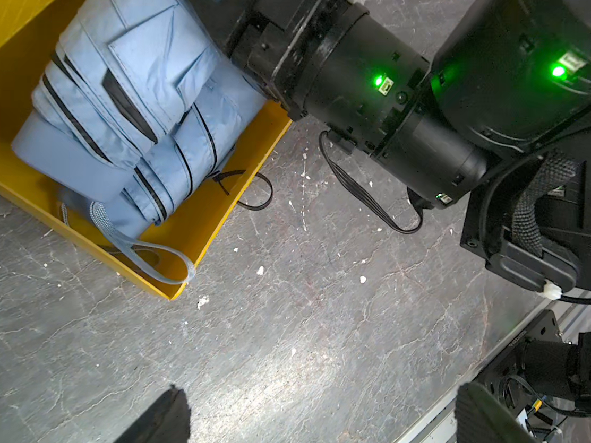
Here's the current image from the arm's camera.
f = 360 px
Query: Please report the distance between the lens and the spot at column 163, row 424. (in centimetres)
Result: Somewhere near 8.5 cm.
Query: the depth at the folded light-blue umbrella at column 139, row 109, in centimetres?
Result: Estimated at 18.4 cm.
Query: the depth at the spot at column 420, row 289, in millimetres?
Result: The spot at column 420, row 289 sits about 400 mm away.
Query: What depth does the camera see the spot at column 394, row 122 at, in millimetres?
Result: Around 163 mm.
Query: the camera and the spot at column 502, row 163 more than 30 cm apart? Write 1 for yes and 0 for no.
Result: 0
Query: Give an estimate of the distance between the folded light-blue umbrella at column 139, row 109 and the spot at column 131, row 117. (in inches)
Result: roughly 0.2 in
